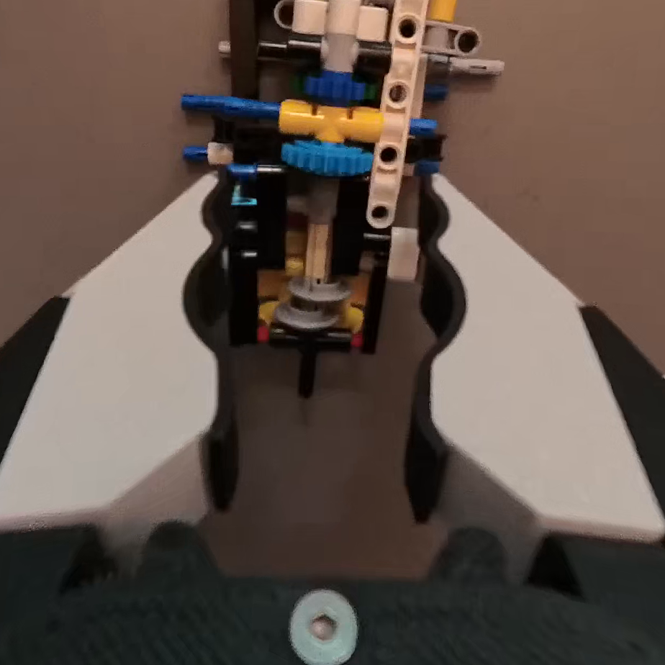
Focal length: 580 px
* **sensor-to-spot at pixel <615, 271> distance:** 20 cm.
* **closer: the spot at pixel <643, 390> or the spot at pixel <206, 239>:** The spot at pixel <643, 390>.
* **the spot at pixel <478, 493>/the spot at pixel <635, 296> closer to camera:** The spot at pixel <478, 493>.
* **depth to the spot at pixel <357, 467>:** 24 cm.
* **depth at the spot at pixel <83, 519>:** 7 cm.
